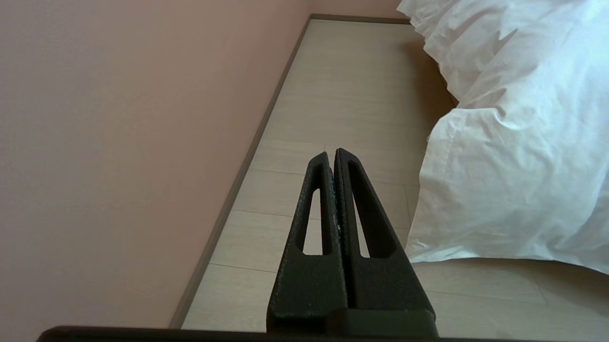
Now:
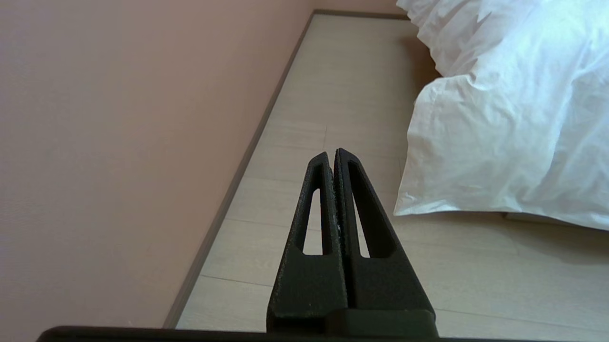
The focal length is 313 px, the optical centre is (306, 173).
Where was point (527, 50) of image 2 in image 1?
[570, 79]
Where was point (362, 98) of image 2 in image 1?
[363, 112]
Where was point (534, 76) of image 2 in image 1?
[578, 112]
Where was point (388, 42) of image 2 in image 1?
[389, 48]
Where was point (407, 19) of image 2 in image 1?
[410, 25]
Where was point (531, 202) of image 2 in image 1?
[565, 250]
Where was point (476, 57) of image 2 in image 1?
[504, 86]
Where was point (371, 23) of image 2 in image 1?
[371, 28]
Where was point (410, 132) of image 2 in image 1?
[423, 173]
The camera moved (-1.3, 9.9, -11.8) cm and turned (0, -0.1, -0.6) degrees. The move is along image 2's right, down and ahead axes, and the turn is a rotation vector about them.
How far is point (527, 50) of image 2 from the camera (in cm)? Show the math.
In image 1: (570, 79)
Lens distortion: small
Without the rotation = (570, 79) rotated by (0, 0.1, 0.6) degrees = (572, 82)
Parallax in x = 572 − 527 = 45 px
Pixels from centre = 572 − 306 = 266 px
Depth = (focal length × move right − pixels from centre × move ahead) ÷ parallax = (313 × (-1.3) − 266 × (-11.8)) ÷ 45 = (-406.9 − (-3138.8)) ÷ 45 = 2731.9 ÷ 45 = 60.7 cm
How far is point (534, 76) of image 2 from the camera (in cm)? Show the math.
In image 1: (578, 112)
Lens distortion: small
Without the rotation = (578, 112) rotated by (0, 0.1, 0.6) degrees = (580, 115)
Parallax in x = 580 − 534 = 46 px
Pixels from centre = 580 − 306 = 274 px
Depth = (focal length × move right − pixels from centre × move ahead) ÷ parallax = (313 × (-1.3) − 274 × (-11.8)) ÷ 46 = (-406.9 − (-3233.2)) ÷ 46 = 2826.3 ÷ 46 = 61.4 cm
